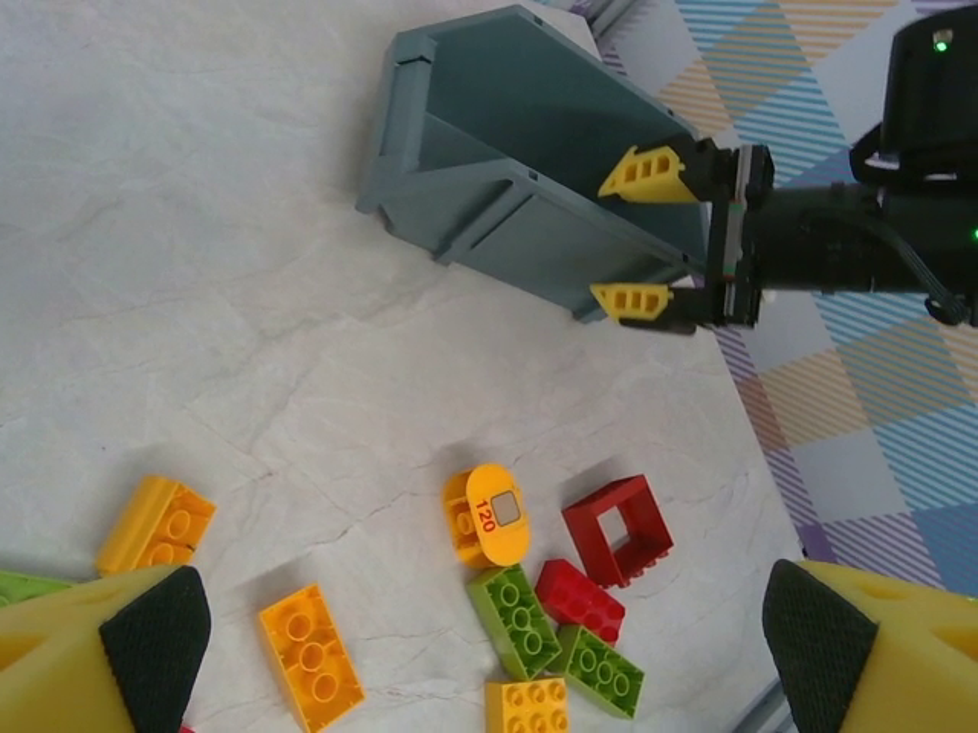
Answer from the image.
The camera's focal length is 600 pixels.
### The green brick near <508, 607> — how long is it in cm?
6.9 centimetres

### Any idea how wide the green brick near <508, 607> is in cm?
3.7 centimetres

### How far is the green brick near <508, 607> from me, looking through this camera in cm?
36.7 centimetres

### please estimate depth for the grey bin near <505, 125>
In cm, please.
49.3 centimetres

